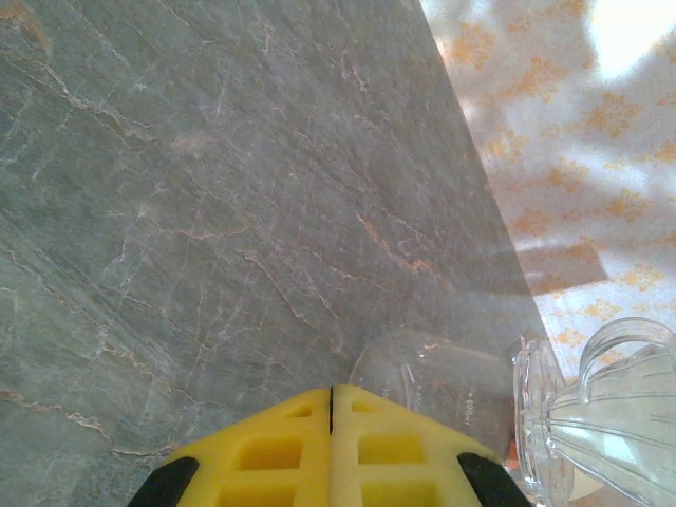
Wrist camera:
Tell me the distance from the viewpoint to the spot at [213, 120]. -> 21.9 centimetres
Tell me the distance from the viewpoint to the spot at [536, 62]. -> 48.8 centimetres
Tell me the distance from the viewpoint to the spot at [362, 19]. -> 36.5 centimetres
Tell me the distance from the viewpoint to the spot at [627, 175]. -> 54.0 centimetres
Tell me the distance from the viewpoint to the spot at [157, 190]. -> 18.8 centimetres
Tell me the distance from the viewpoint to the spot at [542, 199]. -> 60.6 centimetres
